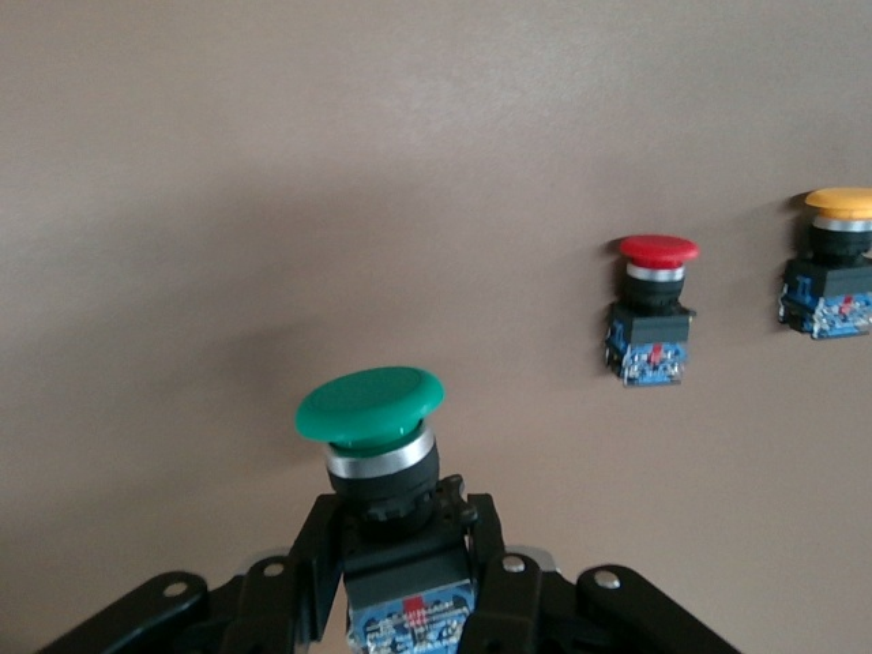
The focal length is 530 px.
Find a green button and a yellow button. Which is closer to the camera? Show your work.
Green button: pixel (368, 409), depth ≈ 12.7 cm
Yellow button: pixel (837, 203), depth ≈ 26.5 cm
Comparison: 12.7 < 26.5
Closer to the camera: green button
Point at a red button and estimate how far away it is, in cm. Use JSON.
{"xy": [651, 251], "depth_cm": 25.9}
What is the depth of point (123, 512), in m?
0.310
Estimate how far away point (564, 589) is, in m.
0.114
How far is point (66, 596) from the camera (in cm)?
32.4
